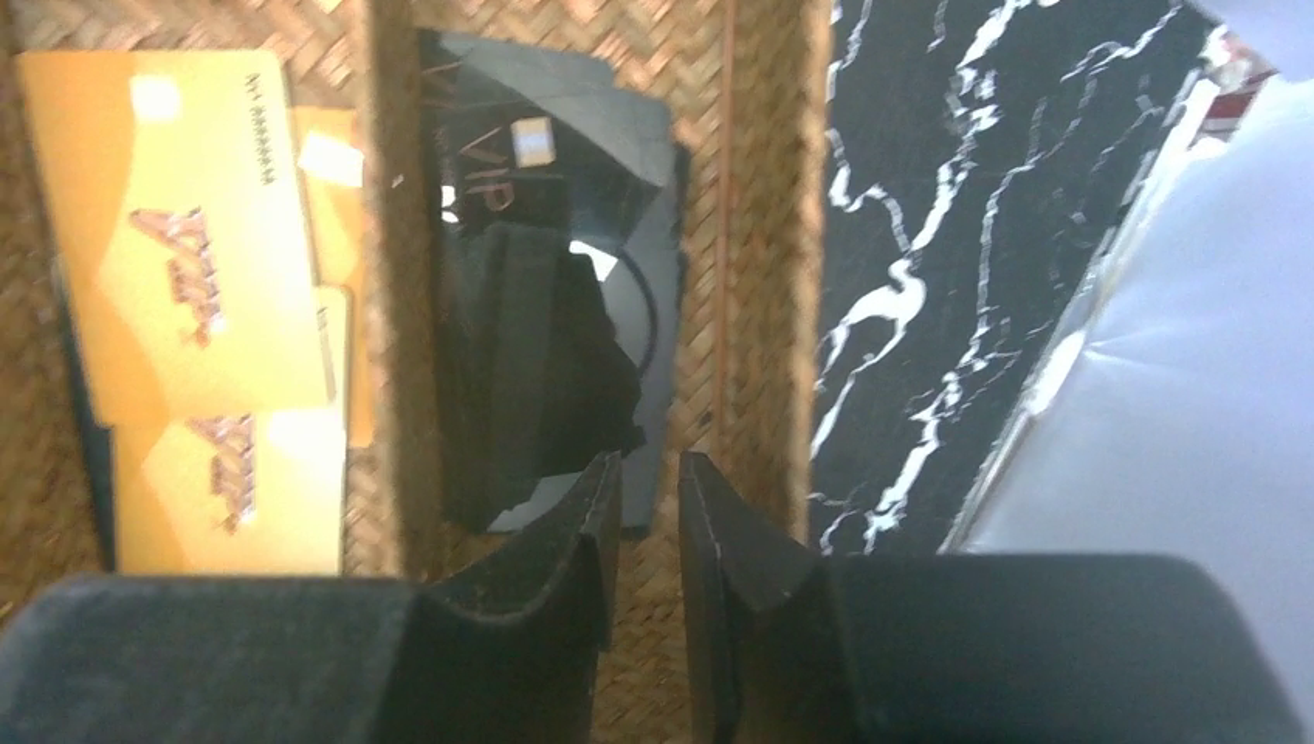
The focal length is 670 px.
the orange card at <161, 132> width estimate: 5.4 centimeters
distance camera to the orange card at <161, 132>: 15.4 centimeters
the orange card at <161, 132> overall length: 8.5 centimeters
